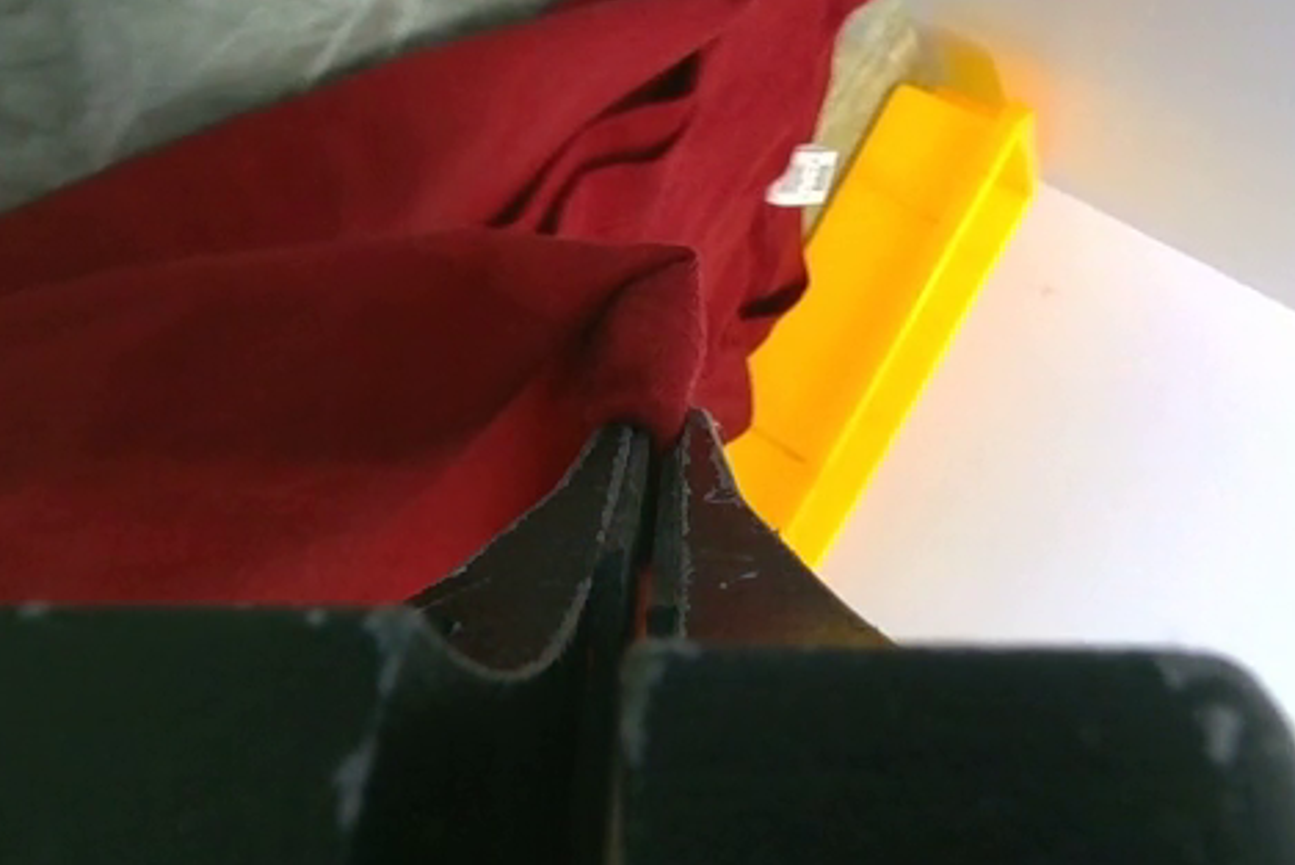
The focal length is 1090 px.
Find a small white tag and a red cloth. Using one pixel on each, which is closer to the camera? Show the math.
Small white tag: at (807, 181), depth ≈ 39.3 cm
Red cloth: at (285, 357), depth ≈ 15.9 cm
Compare the depths: 15.9 < 39.3
Closer: red cloth
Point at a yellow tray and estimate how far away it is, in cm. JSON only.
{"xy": [918, 222], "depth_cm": 47.8}
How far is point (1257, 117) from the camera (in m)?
0.371
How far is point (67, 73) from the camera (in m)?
0.136
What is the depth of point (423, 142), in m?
0.190
